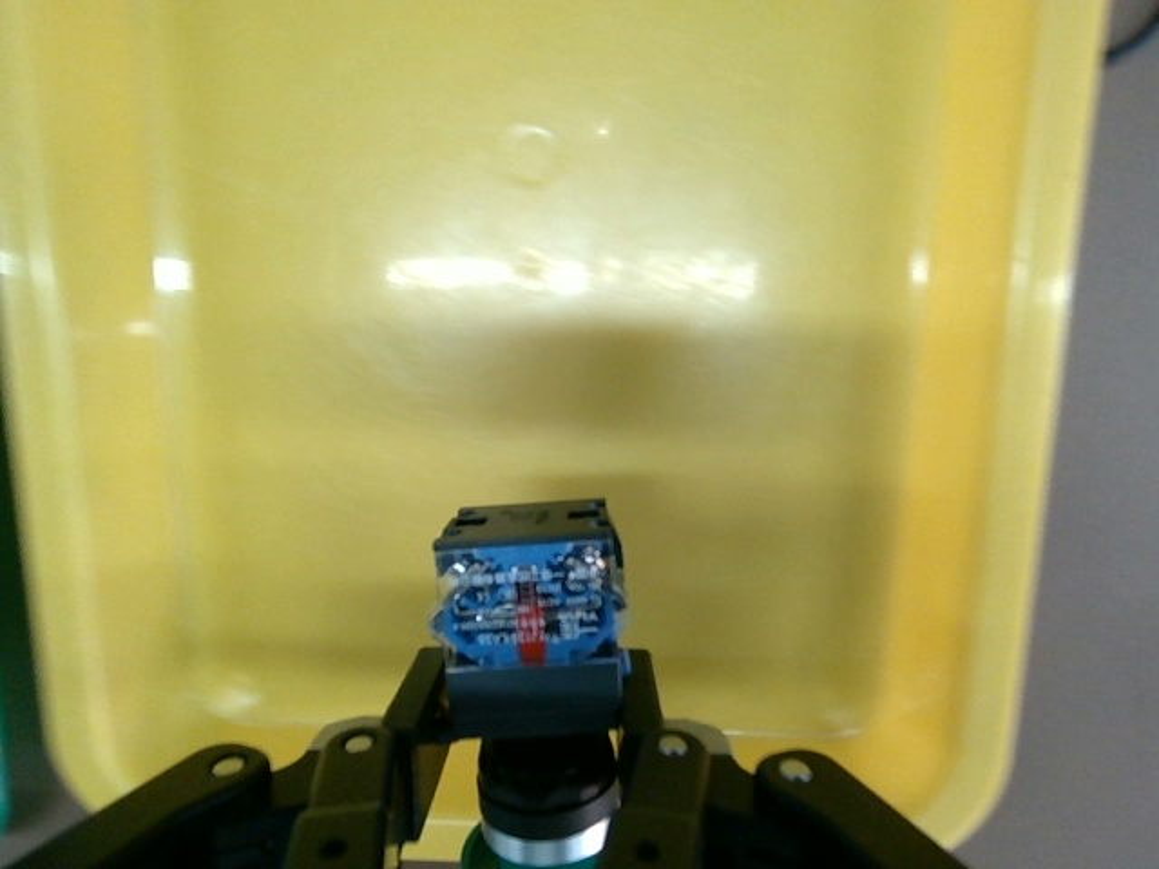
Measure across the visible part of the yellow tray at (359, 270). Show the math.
Real span: about 26.4 cm
Edge pixels: (13, 421), (1051, 421)
Span in pixels = 1051 - 13 = 1038 px
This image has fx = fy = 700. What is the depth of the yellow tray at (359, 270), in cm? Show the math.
Distance = focal length * real span / span in pixels = 700 * 26.4 / 1038 = 17.8 cm
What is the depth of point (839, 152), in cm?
18.8
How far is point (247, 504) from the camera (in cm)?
21.0
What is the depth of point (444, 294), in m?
0.198
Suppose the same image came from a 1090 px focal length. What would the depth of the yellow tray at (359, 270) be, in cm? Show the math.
Distance = focal length * real span / span in pixels = 1090 * 26.4 / 1038 = 27.7 cm
